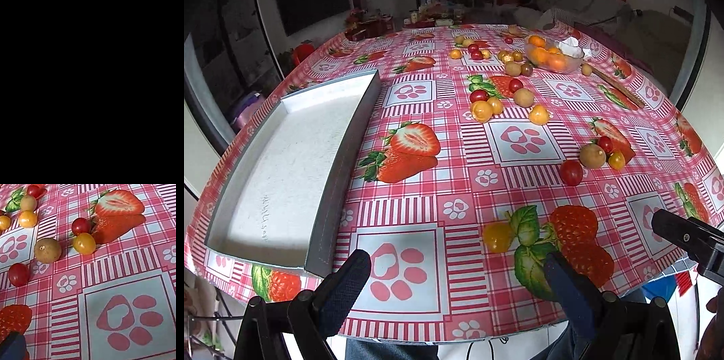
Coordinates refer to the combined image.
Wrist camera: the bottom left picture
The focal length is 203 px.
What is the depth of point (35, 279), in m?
0.19
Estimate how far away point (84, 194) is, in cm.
25.0
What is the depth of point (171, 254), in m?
0.16
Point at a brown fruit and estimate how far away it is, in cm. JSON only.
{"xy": [47, 250], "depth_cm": 18.0}
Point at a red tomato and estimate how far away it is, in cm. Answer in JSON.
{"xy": [19, 274], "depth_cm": 18.0}
